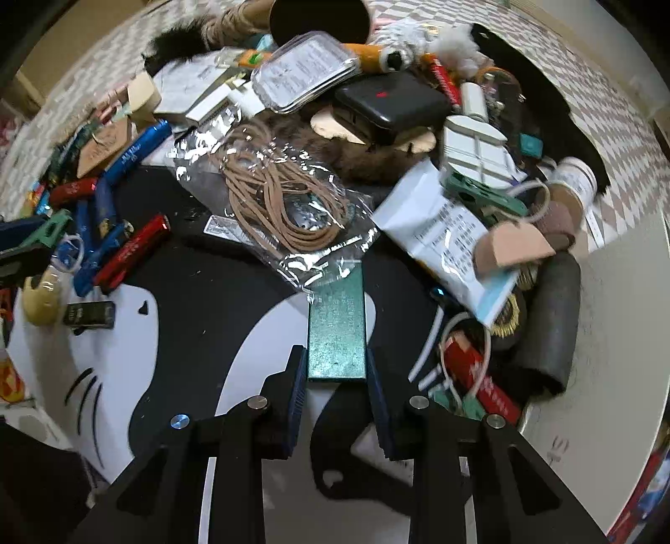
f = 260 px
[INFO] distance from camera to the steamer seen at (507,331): can't see any steamer
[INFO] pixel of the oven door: no oven door in this image
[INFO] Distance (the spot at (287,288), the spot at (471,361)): 11.3 cm
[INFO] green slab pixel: (336,324)
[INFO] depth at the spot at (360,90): 13.4 cm
